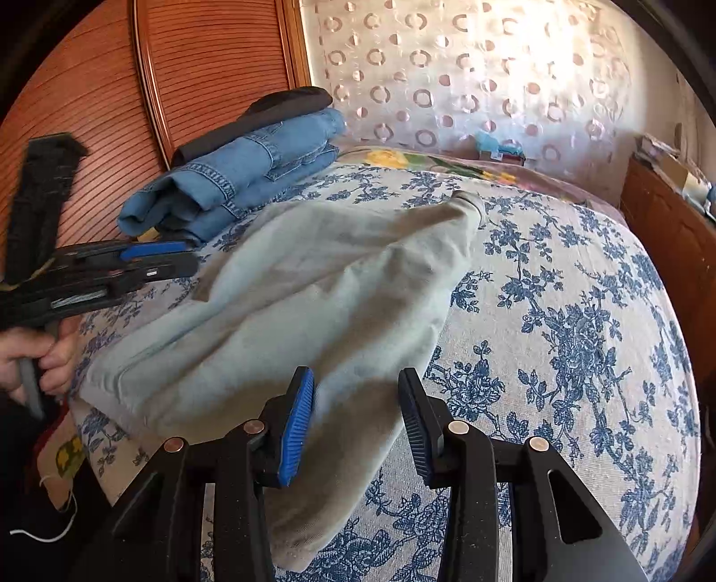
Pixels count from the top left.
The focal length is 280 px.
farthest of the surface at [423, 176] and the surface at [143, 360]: The surface at [423, 176]
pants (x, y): [313, 305]
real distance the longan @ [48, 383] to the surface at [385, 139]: No longan visible
